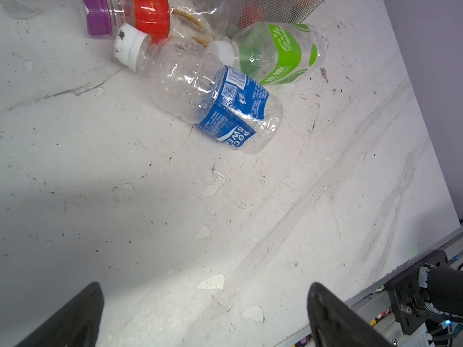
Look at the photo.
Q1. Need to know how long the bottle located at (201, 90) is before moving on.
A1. Roughly 16.0cm

